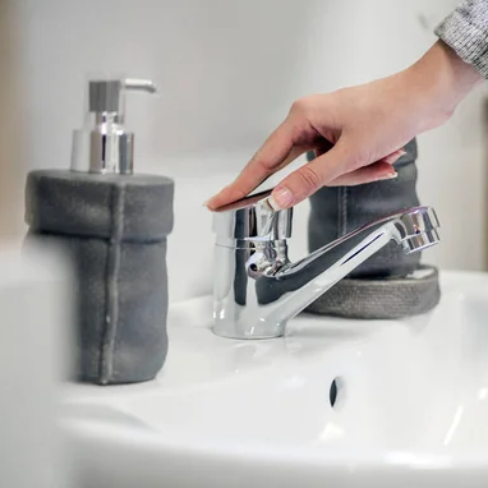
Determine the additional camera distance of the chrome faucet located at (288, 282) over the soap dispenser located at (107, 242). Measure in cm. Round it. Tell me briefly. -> 17 cm, approximately.
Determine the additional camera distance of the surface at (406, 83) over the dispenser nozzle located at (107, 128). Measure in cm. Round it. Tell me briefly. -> 13 cm, approximately.
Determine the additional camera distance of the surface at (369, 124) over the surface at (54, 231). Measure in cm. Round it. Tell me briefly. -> 14 cm, approximately.
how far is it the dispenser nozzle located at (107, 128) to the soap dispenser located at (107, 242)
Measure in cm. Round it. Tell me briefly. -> roughly 7 cm
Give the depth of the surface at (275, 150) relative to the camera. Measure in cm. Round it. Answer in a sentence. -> That's 92 cm.
